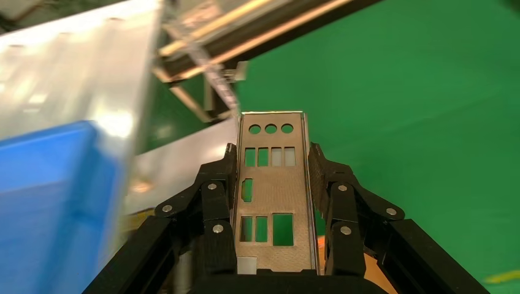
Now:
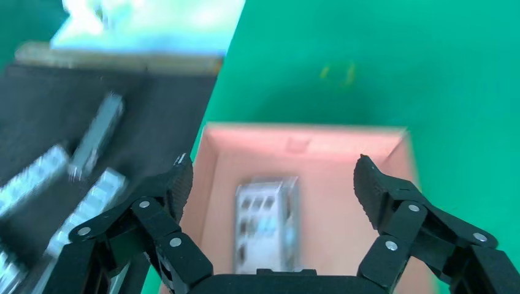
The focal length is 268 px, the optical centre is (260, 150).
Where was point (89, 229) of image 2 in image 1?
on the gripper
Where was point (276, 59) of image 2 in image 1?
hidden
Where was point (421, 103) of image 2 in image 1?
[392, 182]
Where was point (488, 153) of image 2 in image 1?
[446, 204]
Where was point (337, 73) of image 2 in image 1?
hidden
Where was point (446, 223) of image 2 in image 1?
on the gripper
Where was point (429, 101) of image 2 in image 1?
[397, 178]
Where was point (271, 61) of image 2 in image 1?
hidden
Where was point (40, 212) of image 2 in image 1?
out of view
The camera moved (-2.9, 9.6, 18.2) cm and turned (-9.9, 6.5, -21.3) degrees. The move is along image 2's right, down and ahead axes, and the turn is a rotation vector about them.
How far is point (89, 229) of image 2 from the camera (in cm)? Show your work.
Match in image 1: it moves with the camera, so can't triangulate
Estimated depth: about 9.5 cm
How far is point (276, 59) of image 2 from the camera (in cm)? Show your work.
Match in image 1: hidden, so can't triangulate
Estimated depth: about 35.1 cm
